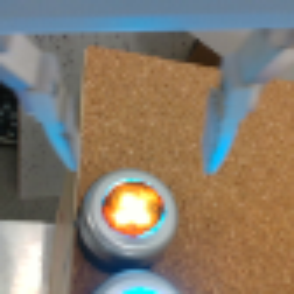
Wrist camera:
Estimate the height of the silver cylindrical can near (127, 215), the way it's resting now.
4.3 centimeters
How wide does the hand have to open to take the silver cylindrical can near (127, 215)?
6.5 centimeters
